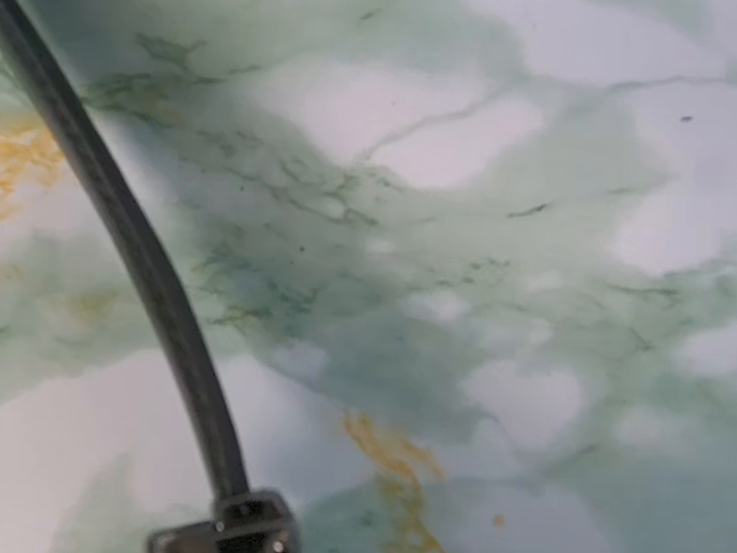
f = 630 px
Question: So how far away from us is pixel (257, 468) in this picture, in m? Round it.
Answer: Roughly 0.12 m.

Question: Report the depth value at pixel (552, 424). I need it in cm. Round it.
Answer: It's roughly 13 cm from the lens.

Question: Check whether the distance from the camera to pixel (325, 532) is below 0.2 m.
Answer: yes

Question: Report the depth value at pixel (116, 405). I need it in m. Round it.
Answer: Roughly 0.12 m from the viewpoint.

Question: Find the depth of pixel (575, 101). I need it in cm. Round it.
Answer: Looks like 15 cm.

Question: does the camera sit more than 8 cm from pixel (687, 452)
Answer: yes

